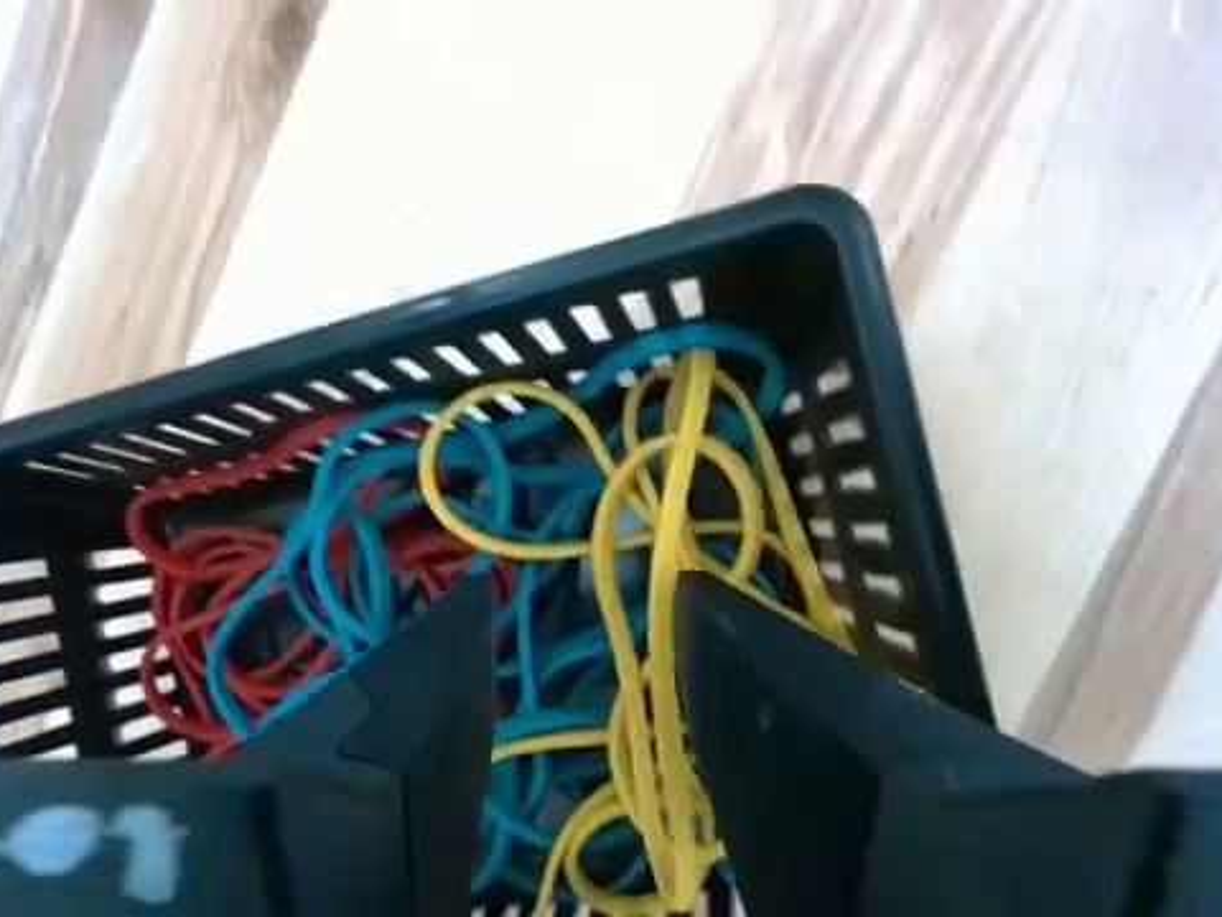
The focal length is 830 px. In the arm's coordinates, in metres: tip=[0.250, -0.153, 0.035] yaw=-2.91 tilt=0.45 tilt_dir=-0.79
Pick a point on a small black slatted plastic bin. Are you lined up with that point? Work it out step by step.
Small black slatted plastic bin: pixel (21, 582)
Where the gripper would land: (625, 583)
Offset right in the picture ≈ -0.105 m
Offset up in the picture ≈ -0.001 m
Picture right, in the arm's axes = (cos(yaw), sin(yaw)) = (cos(-2.91), sin(-2.91)) = (-0.973, -0.230)
Picture up, in the arm's axes = (-sin(yaw), cos(yaw)) = (0.230, -0.973)
Move = offset right · picture right + offset up · picture up = -0.105 · (-0.973, -0.230) + (-0.001) · (0.230, -0.973) = (0.102, 0.025) m
Goal = tip + move = (0.250, -0.153) + (0.102, 0.025) = (0.352, -0.128) m
Distance to move = √(0.102² + 0.025²) = 0.105 m
Lined up (within 0.02 m)? 0.105 ≥ 0.02, so no
